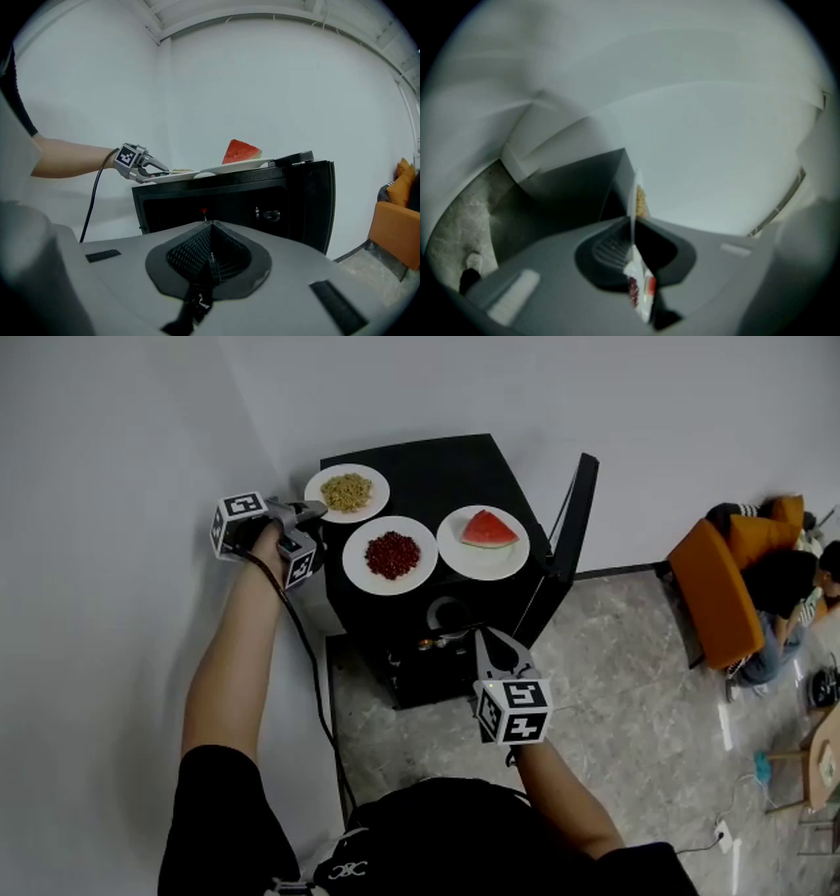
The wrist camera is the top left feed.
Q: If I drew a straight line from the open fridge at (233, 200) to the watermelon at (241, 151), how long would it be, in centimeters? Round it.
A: about 32 centimeters
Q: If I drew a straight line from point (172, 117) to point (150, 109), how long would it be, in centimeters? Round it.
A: about 22 centimeters
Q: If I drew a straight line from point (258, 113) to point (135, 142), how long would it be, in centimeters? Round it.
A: about 74 centimeters
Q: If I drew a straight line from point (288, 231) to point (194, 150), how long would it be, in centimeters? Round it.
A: about 57 centimeters
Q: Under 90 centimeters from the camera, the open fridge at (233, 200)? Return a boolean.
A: true
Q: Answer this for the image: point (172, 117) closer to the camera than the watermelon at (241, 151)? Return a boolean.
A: false
